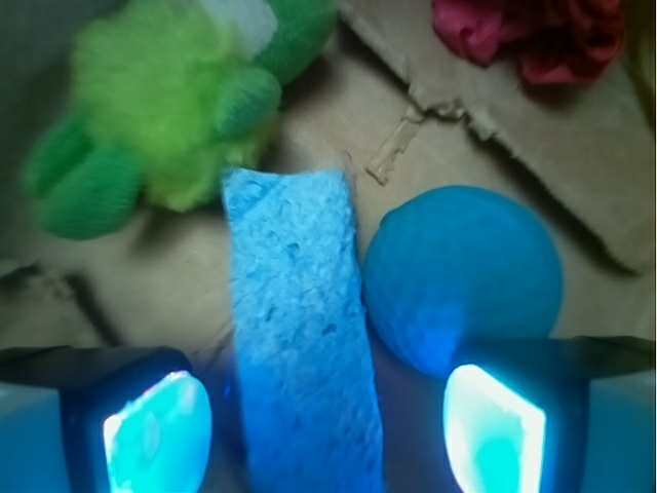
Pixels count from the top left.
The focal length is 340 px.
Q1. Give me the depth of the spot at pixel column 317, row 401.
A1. 58 millimetres.

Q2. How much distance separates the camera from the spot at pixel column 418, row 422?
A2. Its depth is about 80 millimetres.

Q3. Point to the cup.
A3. I can't find the cup in this picture.

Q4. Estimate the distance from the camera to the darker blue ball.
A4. Somewhere near 58 millimetres.

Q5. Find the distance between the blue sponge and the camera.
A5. About 61 millimetres from the camera.

